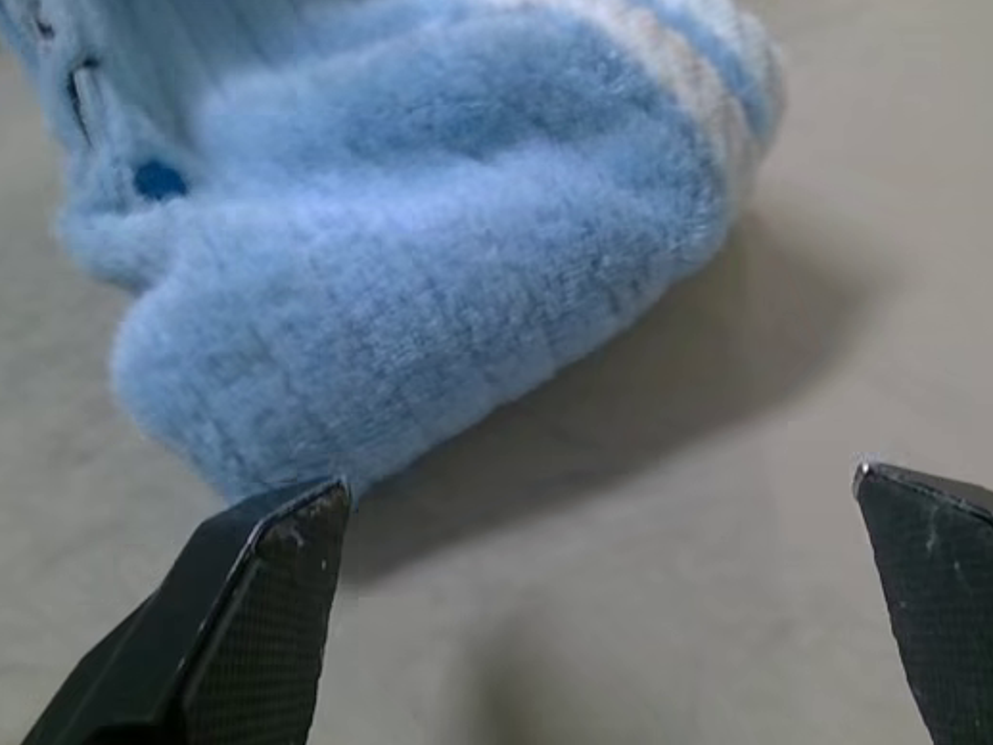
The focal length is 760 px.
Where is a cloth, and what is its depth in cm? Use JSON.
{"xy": [374, 211], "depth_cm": 11.9}
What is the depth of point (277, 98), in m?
0.140
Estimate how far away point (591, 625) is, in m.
0.127
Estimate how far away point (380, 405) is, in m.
0.114
